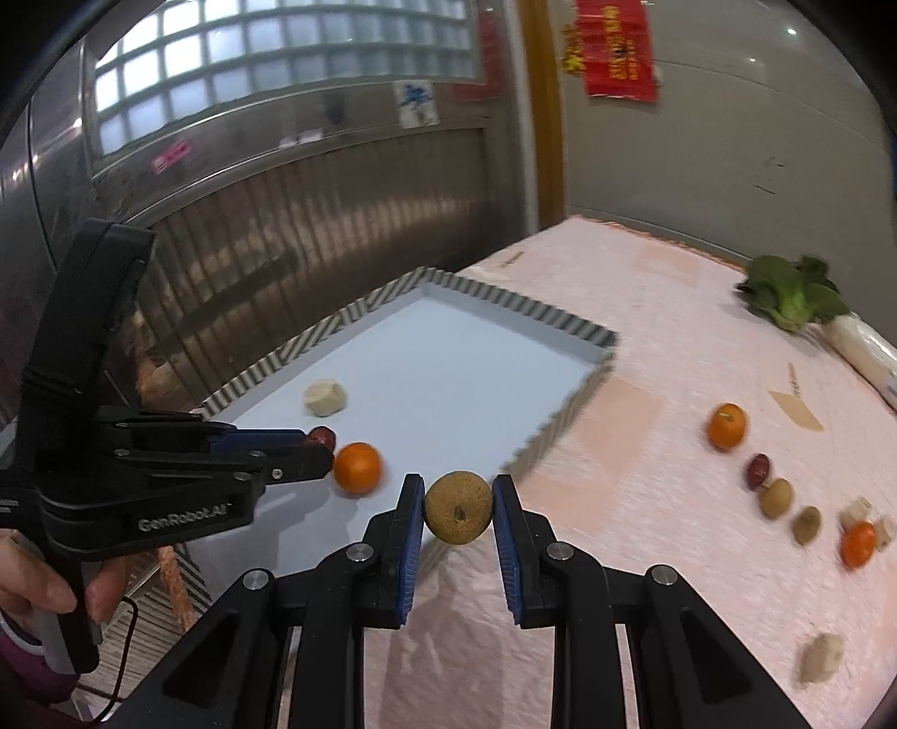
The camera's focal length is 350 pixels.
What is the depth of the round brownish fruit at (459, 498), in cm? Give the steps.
Actual size ≈ 2.5 cm
Opposite edges: (459, 470), (459, 545)
Apparent size = 545 - 470 = 75 px
Depth = focal length × actual size / apparent size = 350 × 2.5 / 75 = 11.7 cm
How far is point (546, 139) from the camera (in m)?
0.579
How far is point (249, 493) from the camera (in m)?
0.103
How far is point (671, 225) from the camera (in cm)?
56.7
